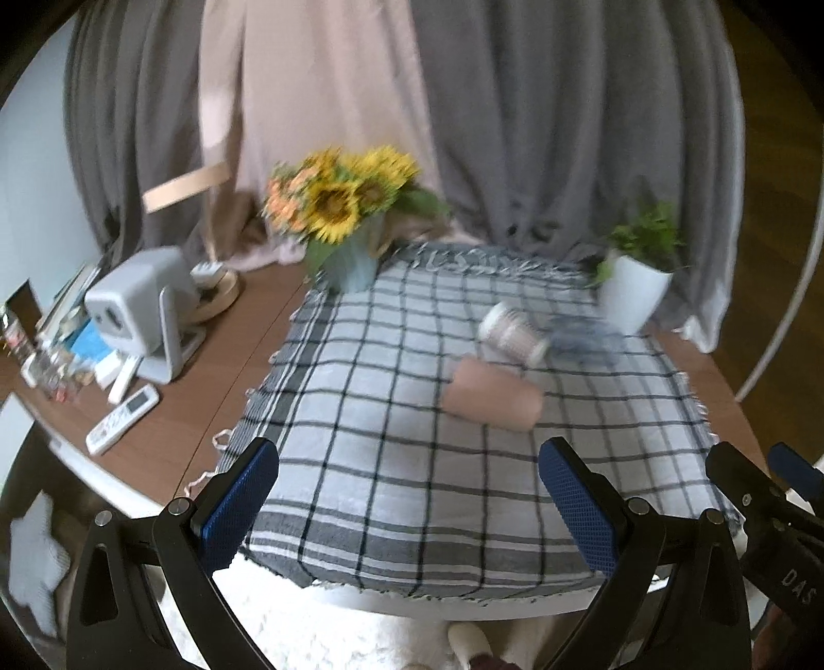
measured depth of the white patterned cup: 43.3 centimeters
physical length of the white patterned cup: 10.4 centimeters
